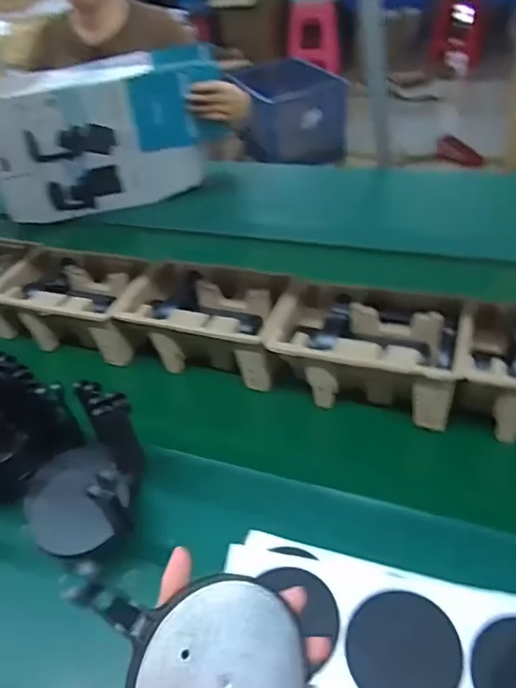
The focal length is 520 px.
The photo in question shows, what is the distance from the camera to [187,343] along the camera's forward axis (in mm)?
750

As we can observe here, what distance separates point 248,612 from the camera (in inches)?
11.04

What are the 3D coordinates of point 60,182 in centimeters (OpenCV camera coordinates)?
(-42.3, -34.5, 111.3)

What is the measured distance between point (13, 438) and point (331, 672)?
421mm

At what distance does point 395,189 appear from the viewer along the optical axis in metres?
1.432

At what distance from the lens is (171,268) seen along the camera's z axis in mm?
783

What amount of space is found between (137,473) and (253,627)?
321 millimetres

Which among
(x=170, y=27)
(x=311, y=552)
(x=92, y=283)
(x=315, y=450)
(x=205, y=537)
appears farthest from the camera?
(x=170, y=27)

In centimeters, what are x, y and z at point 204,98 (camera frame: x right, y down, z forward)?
(-11.0, -50.3, 106.6)

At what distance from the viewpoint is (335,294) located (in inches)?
27.16

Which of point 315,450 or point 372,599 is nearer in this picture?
point 372,599

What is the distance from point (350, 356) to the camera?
601mm

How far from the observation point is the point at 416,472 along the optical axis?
64.5cm

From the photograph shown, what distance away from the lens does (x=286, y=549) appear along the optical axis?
1.716 ft

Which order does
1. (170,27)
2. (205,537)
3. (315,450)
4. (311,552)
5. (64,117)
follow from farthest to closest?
(170,27), (64,117), (315,450), (205,537), (311,552)

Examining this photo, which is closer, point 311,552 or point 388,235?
point 311,552

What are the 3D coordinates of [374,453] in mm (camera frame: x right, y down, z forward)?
(150, 141, 672)

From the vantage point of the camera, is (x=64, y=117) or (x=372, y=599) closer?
(x=372, y=599)

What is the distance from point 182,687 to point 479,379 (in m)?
0.438

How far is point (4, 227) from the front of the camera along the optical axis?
141.1cm

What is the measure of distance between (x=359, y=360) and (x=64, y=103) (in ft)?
2.728

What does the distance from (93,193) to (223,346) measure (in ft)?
2.073

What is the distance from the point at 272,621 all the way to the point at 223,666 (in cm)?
3.4
